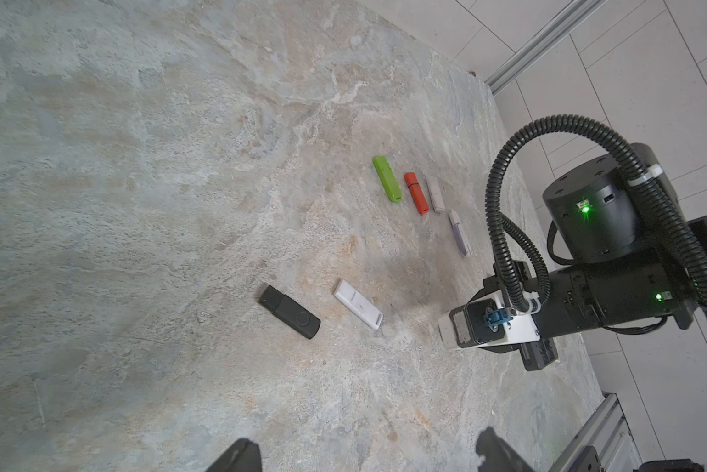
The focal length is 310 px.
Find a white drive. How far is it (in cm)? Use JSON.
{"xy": [345, 294], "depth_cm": 28.7}
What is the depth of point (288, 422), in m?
0.228
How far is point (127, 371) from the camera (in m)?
0.180
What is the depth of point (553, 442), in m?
0.448
